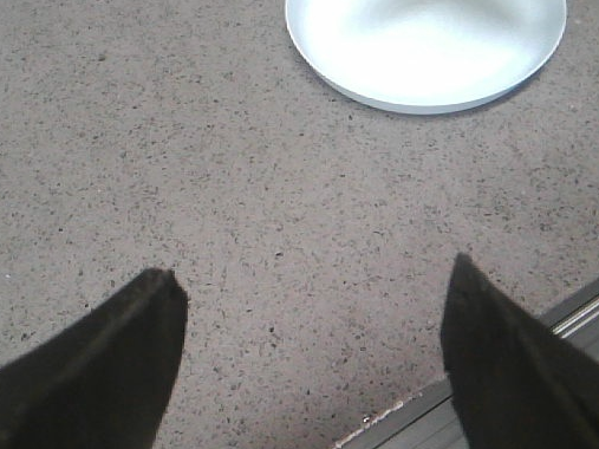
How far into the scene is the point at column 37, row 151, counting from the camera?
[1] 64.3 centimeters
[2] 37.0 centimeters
[2]
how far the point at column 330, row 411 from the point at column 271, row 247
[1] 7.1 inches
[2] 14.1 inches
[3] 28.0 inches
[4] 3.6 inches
[4]
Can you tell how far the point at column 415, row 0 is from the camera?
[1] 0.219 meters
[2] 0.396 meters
[2]
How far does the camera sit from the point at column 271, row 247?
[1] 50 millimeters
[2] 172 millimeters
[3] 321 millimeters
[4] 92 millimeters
[3]
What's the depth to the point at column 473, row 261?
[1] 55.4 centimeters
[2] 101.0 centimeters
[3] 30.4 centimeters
[3]
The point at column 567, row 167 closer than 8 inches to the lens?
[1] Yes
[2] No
[2]
